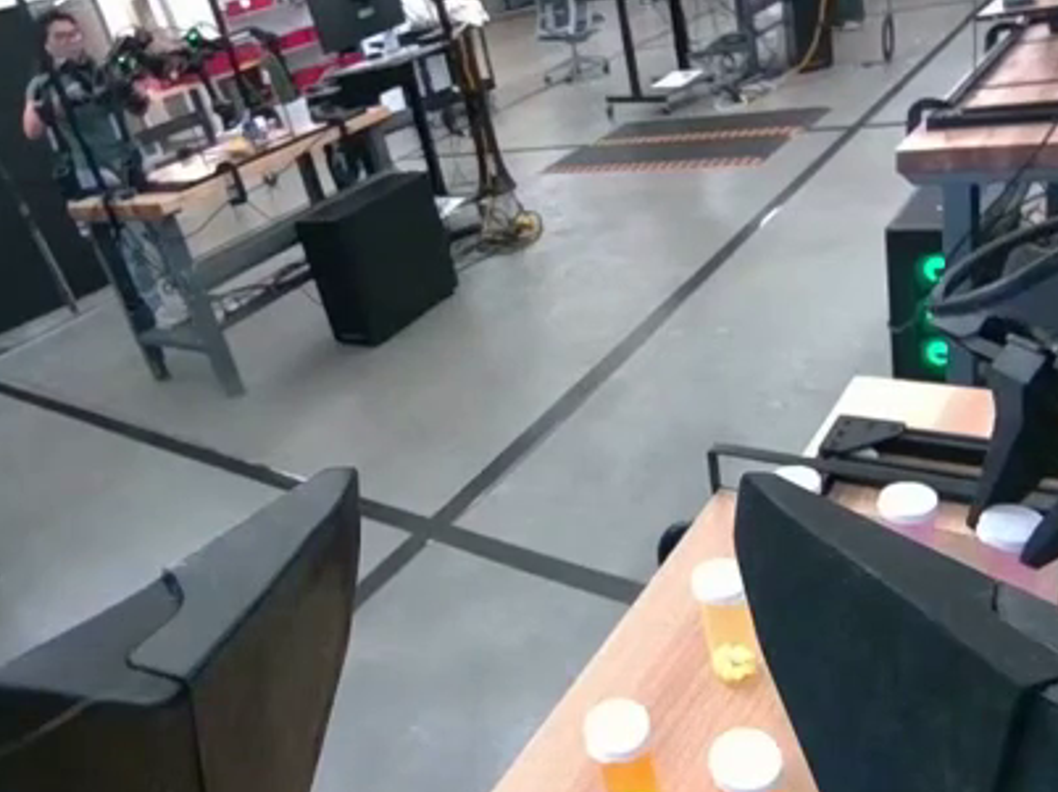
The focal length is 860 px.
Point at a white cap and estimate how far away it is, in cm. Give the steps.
Location: (748, 764)
Edges: (709, 764), (782, 764)
Size in the image = 782 - 709 = 73 px
Actual size ~ 2.6 cm
Distance = focal length * actual size / size in the image = 860 * 2.6 / 73 = 30.6 cm
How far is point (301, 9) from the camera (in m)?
4.499
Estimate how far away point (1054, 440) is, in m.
0.399
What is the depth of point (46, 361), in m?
4.517
